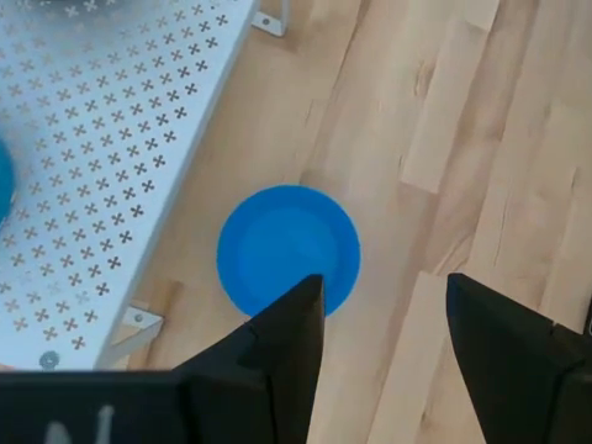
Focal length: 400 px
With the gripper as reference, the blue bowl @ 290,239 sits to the left.
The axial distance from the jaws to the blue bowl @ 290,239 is 25.4 cm.
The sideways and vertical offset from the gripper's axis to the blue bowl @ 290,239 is 7.0 cm left and 8.6 cm down.
